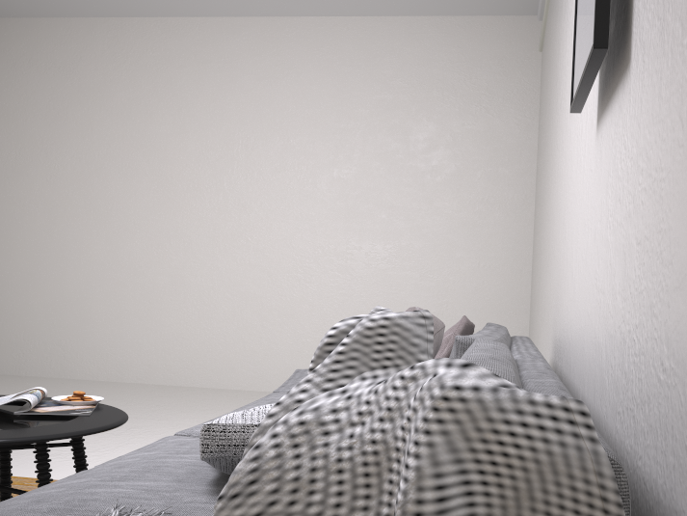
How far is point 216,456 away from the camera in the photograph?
164 cm

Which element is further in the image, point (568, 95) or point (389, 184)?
point (389, 184)

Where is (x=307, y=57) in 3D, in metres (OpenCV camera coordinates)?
(-0.30, -1.70, 7.38)

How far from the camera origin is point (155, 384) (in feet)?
24.6

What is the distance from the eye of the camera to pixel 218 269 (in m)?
7.43

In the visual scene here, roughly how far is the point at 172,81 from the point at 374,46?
179 centimetres

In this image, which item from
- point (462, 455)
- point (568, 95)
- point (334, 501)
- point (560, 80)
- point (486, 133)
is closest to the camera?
point (462, 455)

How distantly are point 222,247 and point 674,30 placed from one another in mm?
6437

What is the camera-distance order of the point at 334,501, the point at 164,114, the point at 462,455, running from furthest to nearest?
the point at 164,114, the point at 334,501, the point at 462,455

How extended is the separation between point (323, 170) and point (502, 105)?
1.59 meters

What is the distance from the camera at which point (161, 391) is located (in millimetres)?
7026

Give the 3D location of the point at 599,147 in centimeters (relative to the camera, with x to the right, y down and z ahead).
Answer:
(63, -27, 210)

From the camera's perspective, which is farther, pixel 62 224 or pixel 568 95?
pixel 62 224

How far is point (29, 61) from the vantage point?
7857 millimetres

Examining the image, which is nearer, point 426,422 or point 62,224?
point 426,422

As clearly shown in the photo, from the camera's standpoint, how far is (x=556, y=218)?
3.80 m

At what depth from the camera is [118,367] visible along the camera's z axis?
7.56 meters

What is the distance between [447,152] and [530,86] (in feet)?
2.82

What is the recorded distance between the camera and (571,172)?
9.83 feet

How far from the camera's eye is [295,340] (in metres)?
7.27

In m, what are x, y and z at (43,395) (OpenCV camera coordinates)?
(-0.98, 0.45, 2.82)

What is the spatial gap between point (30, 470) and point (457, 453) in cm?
349

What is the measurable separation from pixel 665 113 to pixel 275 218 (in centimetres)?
623
